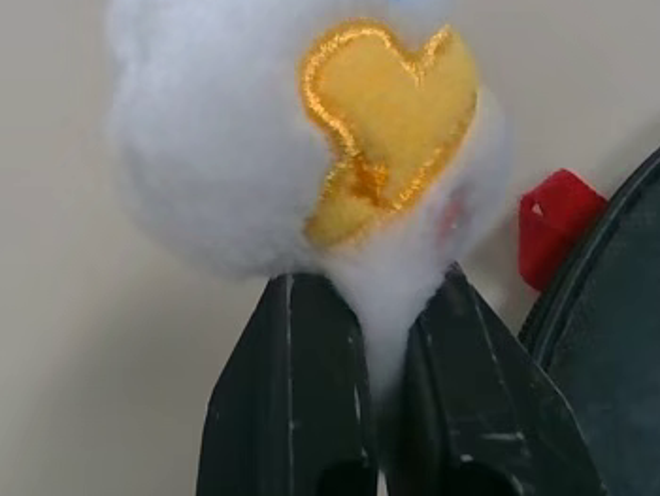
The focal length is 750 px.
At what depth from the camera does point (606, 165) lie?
0.18 m

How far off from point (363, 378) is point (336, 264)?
0.045 ft

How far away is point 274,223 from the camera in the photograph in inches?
3.11

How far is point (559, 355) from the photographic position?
0.15 metres

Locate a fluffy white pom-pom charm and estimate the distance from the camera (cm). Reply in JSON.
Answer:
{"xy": [295, 85], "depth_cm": 7.5}

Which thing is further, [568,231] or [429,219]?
[568,231]

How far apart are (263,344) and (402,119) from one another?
0.03 metres

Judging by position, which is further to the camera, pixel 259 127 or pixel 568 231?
pixel 568 231

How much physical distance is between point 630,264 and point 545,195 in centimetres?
2.5

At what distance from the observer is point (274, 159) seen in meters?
0.08

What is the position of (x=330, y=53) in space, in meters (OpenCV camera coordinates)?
(0.000, -0.020, 0.076)

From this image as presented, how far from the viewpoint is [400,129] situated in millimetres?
78

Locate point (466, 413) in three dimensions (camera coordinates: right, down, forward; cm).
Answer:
(1.2, 1.5, 6.7)

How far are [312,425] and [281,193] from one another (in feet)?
0.08

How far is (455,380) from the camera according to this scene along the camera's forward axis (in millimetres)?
69

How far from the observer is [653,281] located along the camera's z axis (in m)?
0.16

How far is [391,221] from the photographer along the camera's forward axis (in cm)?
7.8
